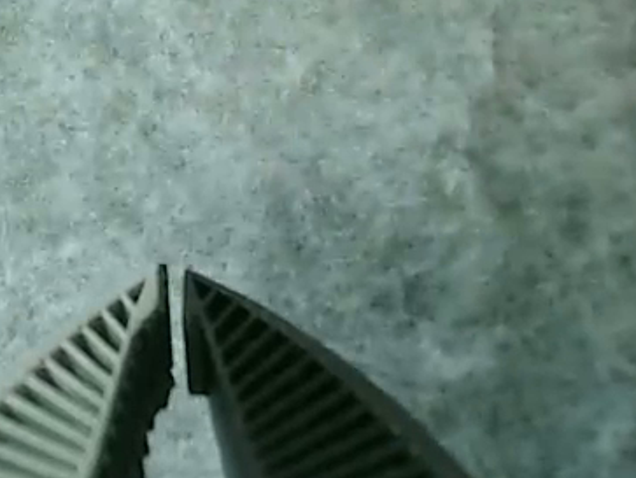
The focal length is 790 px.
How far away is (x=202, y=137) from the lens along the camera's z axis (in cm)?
16.4

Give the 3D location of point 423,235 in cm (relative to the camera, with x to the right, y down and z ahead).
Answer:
(2.0, -0.1, 16.0)

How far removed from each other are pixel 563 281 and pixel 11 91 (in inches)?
4.75

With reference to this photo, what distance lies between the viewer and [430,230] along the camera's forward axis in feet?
0.523

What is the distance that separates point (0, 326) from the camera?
16.4cm

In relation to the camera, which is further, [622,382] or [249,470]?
[622,382]

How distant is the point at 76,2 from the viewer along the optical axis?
0.553ft

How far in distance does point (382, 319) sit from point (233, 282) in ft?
0.099

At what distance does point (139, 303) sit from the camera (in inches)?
4.70

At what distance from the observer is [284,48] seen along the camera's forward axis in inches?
6.46

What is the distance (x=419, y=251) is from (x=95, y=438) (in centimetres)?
8.4

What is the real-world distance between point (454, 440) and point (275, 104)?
7.4cm

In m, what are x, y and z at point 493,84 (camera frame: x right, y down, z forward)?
(0.035, -0.031, 0.161)

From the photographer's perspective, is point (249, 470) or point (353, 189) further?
point (353, 189)

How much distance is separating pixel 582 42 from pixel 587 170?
0.025 metres

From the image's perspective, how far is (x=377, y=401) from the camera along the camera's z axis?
9.9 cm

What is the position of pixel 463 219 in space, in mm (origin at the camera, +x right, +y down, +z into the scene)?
(28, -4, 159)

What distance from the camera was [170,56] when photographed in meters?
0.166

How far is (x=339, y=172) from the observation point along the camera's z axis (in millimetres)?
162

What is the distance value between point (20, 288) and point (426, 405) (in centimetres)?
8.6
